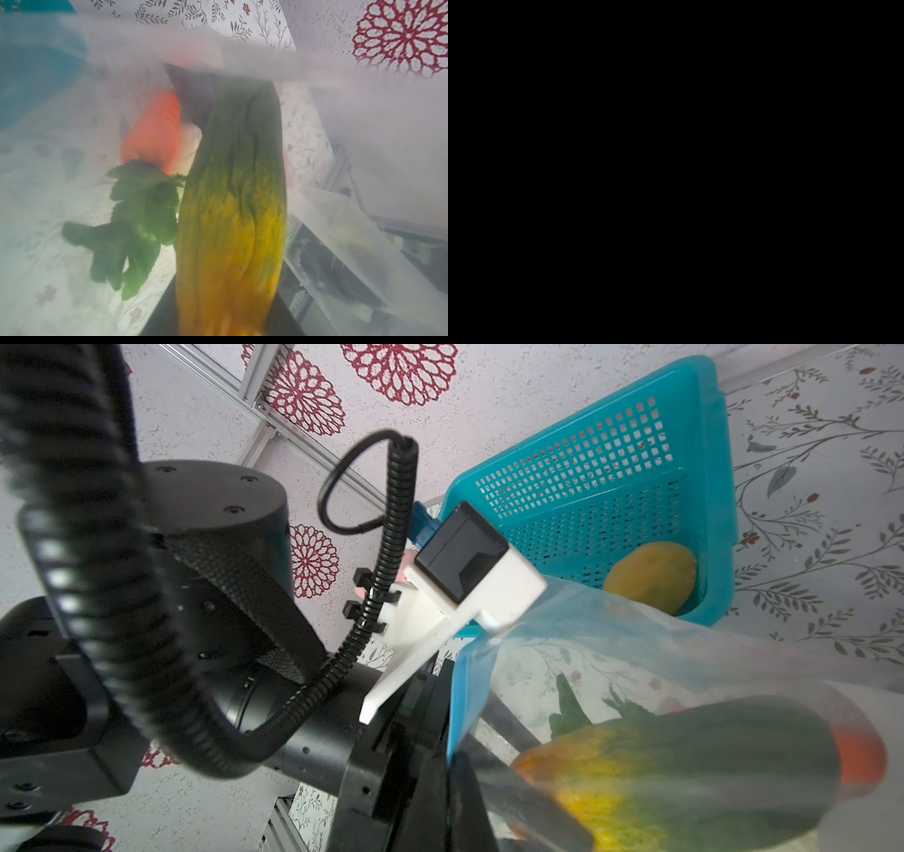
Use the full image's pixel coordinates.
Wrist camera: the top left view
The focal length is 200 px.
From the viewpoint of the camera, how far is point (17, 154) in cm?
17.5

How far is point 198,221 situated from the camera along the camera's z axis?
0.238 ft

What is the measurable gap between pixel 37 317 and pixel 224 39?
1.282 feet

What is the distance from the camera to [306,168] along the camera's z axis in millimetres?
460

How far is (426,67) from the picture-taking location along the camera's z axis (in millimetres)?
373

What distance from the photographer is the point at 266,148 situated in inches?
3.24

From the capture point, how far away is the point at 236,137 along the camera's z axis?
8.4 cm

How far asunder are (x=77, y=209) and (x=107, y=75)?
0.456 ft

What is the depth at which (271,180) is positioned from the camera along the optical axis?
7.8 cm

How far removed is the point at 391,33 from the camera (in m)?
0.37

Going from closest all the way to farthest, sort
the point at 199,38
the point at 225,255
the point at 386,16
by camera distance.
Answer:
the point at 225,255, the point at 199,38, the point at 386,16

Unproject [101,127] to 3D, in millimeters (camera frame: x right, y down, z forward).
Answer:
(-134, -42, 214)

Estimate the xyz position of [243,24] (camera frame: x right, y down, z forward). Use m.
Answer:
(0.033, -0.229, 0.339)

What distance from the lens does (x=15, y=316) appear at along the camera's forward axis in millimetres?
175

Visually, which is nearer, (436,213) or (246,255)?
(246,255)

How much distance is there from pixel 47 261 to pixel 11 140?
0.11 metres

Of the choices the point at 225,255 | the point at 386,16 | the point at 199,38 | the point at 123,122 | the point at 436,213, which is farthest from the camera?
the point at 436,213

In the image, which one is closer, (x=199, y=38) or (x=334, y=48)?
(x=199, y=38)

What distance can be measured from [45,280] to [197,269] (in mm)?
214

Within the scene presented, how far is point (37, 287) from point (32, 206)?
7.4 centimetres

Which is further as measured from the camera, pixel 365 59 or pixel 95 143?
pixel 365 59

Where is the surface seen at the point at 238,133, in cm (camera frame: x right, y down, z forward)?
(0.6, -1.4, 8.5)

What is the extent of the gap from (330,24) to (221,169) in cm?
49.4
